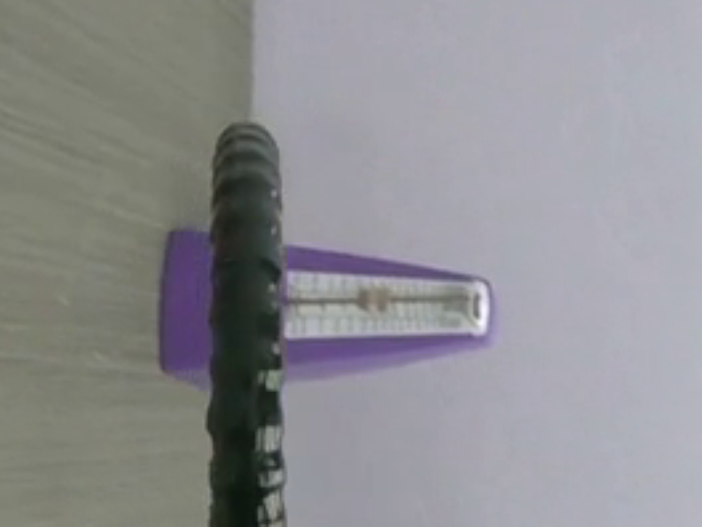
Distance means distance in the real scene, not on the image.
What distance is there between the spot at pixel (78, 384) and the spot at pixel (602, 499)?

Somewhere around 42 cm.

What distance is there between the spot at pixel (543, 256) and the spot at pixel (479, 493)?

Somewhere around 18 cm.

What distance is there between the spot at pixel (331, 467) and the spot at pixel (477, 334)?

Somewhere around 23 cm.

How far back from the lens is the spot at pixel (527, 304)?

It's roughly 87 cm from the lens.

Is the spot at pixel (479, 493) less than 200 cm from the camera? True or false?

True.

